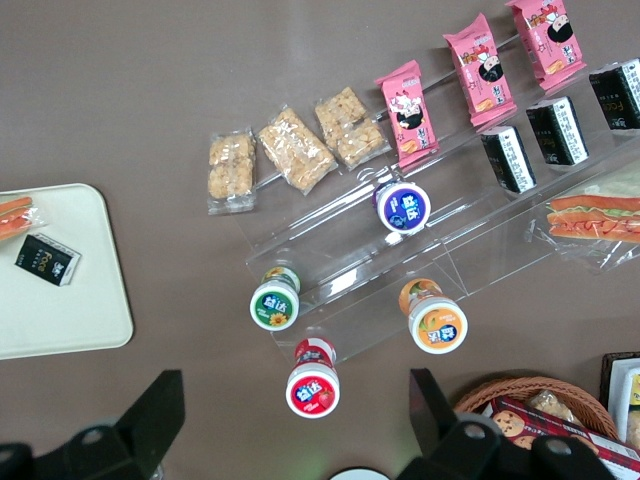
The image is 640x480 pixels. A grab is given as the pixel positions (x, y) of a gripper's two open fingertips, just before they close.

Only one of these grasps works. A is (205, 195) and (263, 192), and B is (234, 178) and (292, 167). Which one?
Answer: A

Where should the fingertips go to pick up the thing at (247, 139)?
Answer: [[204, 174], [262, 168]]

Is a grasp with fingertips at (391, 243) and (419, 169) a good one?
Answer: Yes

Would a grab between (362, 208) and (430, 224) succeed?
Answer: Yes

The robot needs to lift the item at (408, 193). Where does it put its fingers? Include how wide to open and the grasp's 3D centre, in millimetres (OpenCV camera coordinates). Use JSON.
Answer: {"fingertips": [[381, 233], [417, 176]], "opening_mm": 76, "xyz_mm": [86, -40, 440]}

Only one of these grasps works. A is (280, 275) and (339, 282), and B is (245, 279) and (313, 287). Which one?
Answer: B

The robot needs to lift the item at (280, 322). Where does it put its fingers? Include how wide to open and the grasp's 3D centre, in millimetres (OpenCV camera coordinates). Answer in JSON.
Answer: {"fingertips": [[247, 288], [306, 309]], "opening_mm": 75, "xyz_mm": [-57, 70, 463]}

